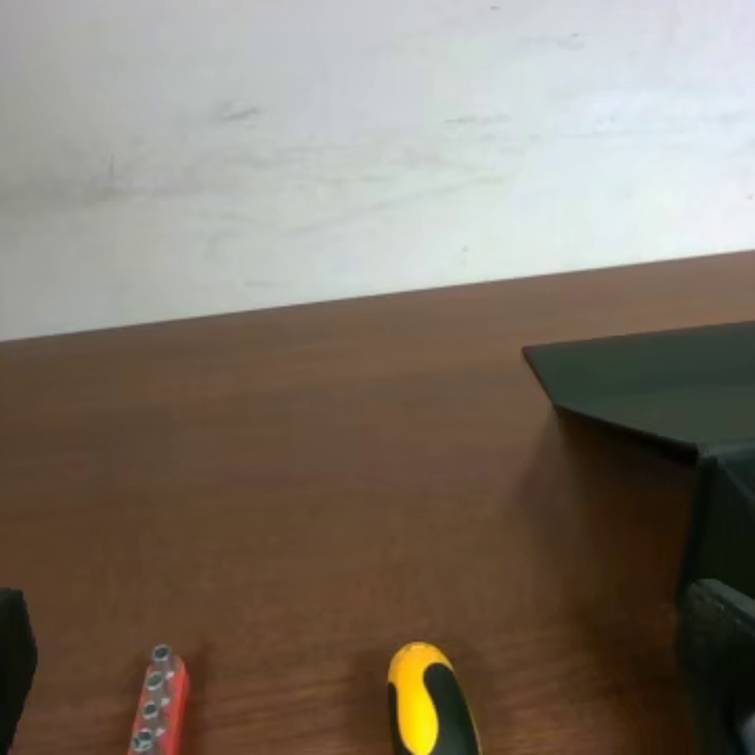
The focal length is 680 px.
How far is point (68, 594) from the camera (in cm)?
34.4
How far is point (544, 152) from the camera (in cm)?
59.2
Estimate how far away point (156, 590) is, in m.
0.342
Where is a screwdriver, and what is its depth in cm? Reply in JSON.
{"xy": [428, 703], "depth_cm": 23.9}
